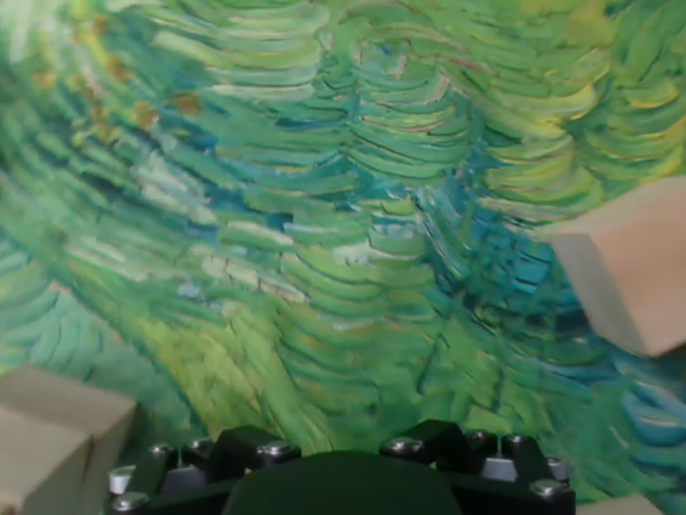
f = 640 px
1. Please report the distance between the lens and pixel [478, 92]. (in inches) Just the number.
12.7
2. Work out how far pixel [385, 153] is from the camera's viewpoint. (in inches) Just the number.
12.7
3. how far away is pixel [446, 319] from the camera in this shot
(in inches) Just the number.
12.9
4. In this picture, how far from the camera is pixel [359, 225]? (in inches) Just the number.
12.8
